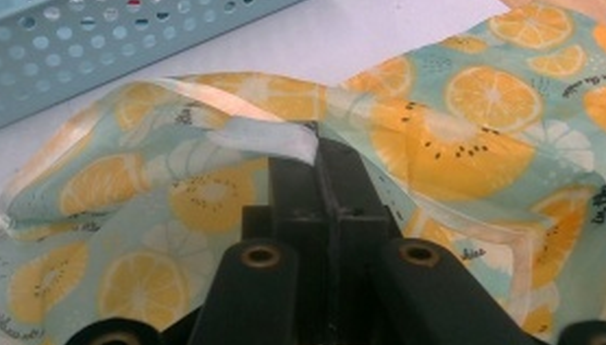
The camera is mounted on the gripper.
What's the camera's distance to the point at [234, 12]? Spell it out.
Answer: Thirty-two centimetres
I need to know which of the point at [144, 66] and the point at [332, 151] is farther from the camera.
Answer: The point at [144, 66]
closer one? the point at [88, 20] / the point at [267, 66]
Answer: The point at [88, 20]
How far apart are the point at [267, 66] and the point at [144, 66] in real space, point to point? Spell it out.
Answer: Nine centimetres
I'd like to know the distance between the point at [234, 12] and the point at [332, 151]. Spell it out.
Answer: Twenty-four centimetres
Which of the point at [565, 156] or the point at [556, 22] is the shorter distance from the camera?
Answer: The point at [565, 156]
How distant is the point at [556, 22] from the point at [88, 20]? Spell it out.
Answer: Twenty-nine centimetres
